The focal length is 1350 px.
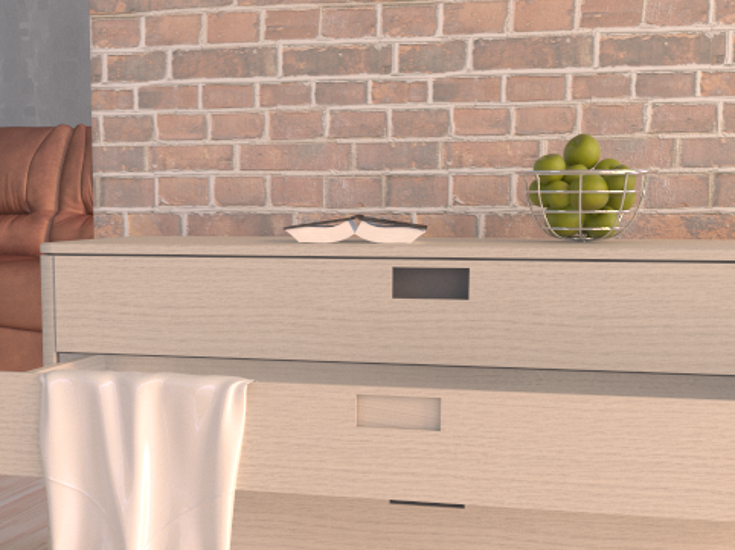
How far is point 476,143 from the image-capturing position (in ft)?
7.49

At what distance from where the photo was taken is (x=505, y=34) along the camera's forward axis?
226 cm

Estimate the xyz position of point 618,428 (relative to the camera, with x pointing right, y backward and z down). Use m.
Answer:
(0.29, -1.60, 0.18)

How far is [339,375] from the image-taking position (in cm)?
203

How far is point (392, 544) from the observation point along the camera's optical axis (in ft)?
6.17

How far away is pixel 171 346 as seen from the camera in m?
1.94

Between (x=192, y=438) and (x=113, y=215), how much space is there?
829 millimetres

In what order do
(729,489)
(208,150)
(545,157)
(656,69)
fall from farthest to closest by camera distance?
(208,150) → (656,69) → (545,157) → (729,489)

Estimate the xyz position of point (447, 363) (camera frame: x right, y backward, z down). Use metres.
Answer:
(0.11, -1.85, 0.12)

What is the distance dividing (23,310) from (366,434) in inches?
122

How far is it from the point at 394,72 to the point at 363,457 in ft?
2.80

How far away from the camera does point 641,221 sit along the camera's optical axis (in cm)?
223

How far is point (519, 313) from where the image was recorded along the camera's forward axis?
182cm

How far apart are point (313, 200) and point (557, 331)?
0.67 metres

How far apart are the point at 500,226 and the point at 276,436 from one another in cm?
74

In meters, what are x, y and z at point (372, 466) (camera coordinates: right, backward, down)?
(0.01, -1.66, 0.24)

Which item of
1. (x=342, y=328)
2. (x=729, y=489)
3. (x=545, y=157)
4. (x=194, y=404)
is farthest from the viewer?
(x=545, y=157)

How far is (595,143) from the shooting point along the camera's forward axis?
202 cm

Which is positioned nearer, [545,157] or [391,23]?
[545,157]

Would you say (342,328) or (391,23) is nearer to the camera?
(342,328)

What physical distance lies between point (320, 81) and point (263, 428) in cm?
83

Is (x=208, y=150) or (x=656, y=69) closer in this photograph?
(x=656, y=69)

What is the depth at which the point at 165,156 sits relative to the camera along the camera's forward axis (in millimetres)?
2403
